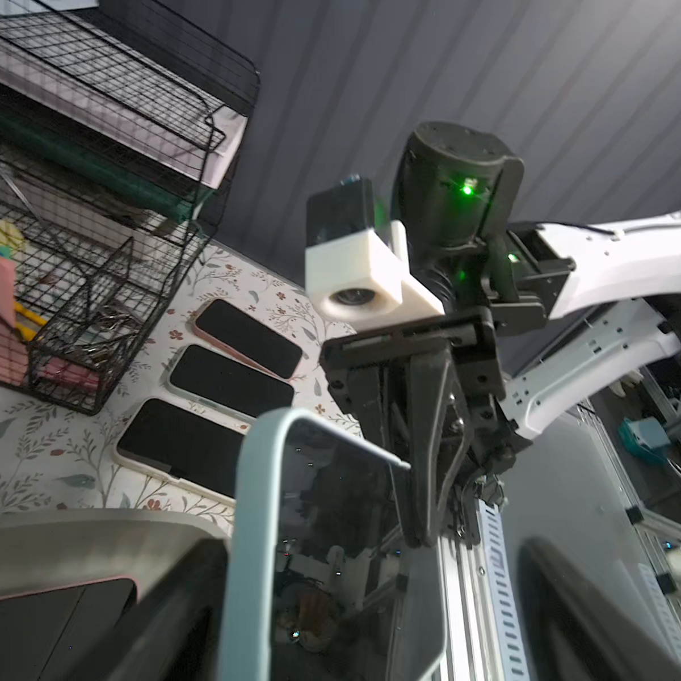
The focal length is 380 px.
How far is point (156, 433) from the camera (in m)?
0.386
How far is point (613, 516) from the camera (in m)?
0.732
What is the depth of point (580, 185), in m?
0.619
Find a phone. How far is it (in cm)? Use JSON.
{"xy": [226, 324], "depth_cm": 52.6}
